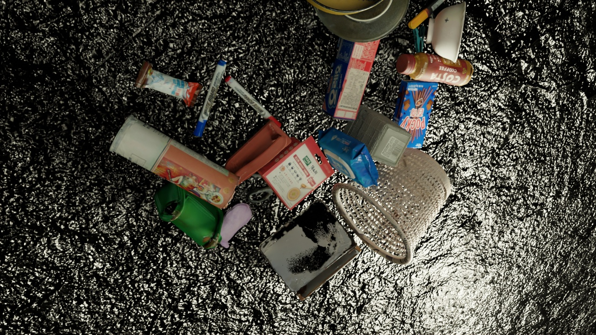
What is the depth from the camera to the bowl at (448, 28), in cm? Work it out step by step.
Edges: (464, 1), (455, 62)
Physical size across the view: about 12.5 cm
Size in the image = sqrt((464 - 455)^2 + (62 - 1)^2) = 62 px
Focal length: about 430 px
Distance from the camera = focal length * physical size / size in the image = 430 * 12.5 / 62 = 86.7 cm
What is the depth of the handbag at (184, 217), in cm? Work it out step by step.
Edges: (153, 197), (220, 233)
Physical size across the view: about 14.2 cm
Size in the image = sqrt((220 - 153)^2 + (233 - 197)^2) = 76 px
Distance from the camera = focal length * physical size / size in the image = 430 * 14.2 / 76 = 80.3 cm
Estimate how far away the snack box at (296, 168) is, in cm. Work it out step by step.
Edges: (272, 190), (320, 148)
Physical size across the view: about 13.1 cm
Size in the image = sqrt((320 - 272)^2 + (190 - 148)^2) = 64 px
Distance from the camera = focal length * physical size / size in the image = 430 * 13.1 / 64 = 88.0 cm
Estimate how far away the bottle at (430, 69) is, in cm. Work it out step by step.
Edges: (396, 62), (472, 74)
Physical size across the view: about 16.5 cm
Size in the image = sqrt((472 - 396)^2 + (74 - 62)^2) = 77 px
Distance from the camera = focal length * physical size / size in the image = 430 * 16.5 / 77 = 92.1 cm
